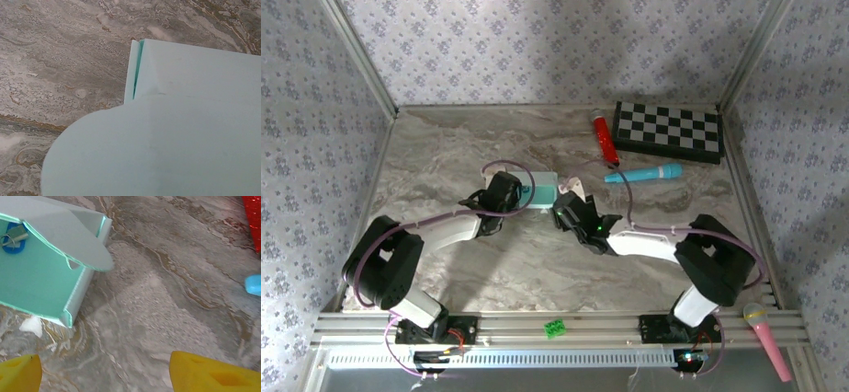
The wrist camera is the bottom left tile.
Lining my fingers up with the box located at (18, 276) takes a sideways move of 8.6 cm to the left.
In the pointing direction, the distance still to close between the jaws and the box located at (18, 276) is 11.3 cm.
